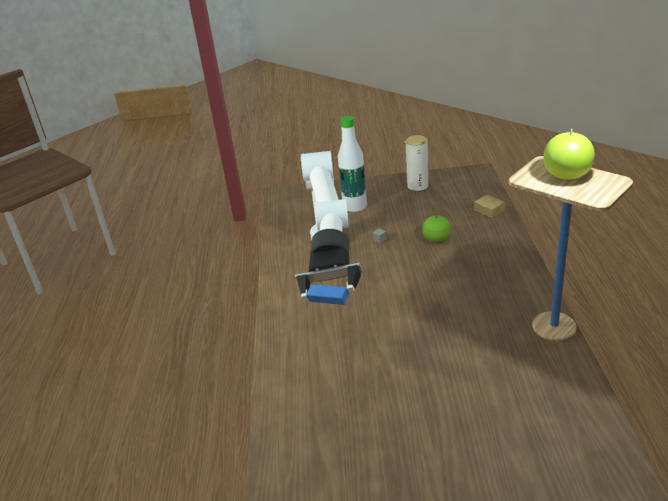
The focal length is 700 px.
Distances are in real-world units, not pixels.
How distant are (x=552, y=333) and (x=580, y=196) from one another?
0.993ft

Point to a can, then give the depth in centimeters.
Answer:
(417, 163), 170.2 centimeters

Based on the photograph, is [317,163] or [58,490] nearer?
[317,163]

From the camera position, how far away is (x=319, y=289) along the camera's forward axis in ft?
3.954

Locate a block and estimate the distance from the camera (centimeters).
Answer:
[327, 294], 119.1 centimeters

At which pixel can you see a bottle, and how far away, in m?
(351, 168), 1.633 m

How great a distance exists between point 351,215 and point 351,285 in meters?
0.511

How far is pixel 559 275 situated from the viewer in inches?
47.62

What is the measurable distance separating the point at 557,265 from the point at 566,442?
0.997 feet

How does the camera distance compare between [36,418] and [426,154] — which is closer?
[426,154]

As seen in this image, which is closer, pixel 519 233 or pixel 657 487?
pixel 657 487

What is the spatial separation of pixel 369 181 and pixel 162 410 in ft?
3.986

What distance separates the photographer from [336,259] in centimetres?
122.8

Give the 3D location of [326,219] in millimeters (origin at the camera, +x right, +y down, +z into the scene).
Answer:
(-13, -59, 1306)

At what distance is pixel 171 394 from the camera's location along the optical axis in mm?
2531

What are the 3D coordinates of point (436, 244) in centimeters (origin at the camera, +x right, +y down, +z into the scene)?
(22.8, -1.4, 154.8)

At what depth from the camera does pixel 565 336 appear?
124.9cm

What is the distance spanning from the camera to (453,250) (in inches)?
59.94

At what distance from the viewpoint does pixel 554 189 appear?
1091 mm

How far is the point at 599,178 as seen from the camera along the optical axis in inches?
43.64
